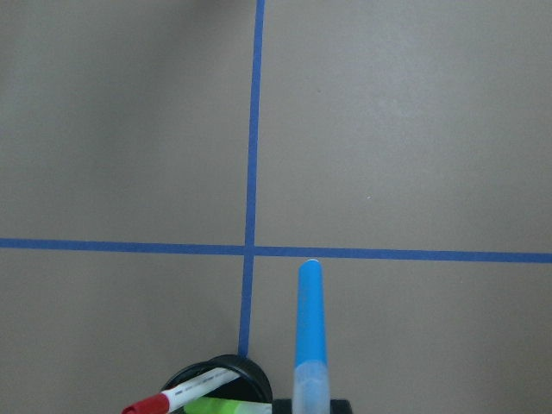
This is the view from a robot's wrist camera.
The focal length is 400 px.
**Question:** Would you say point column 195, row 345 or point column 236, row 65 is farther from the camera?
**Answer:** point column 236, row 65

**Question:** what's the real distance point column 534, row 366 to point column 354, row 372
Report lengths in centimetres. Digits only.
**Answer:** 17.3

**Question:** Order point column 160, row 65 and point column 534, row 366 by distance to the camera: which is closest?
**Answer:** point column 534, row 366

